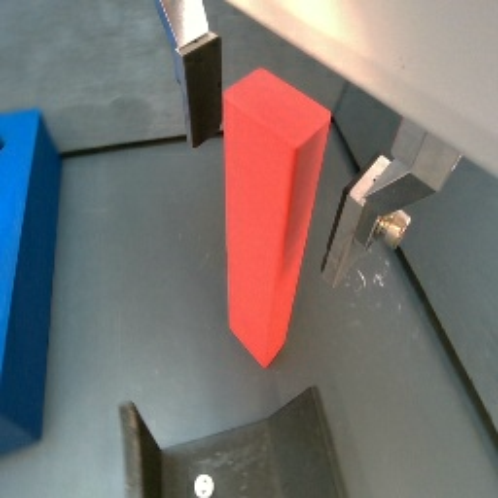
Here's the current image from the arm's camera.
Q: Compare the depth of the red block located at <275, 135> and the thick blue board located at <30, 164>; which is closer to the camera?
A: The red block.
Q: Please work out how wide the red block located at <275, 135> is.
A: 1.8 inches.
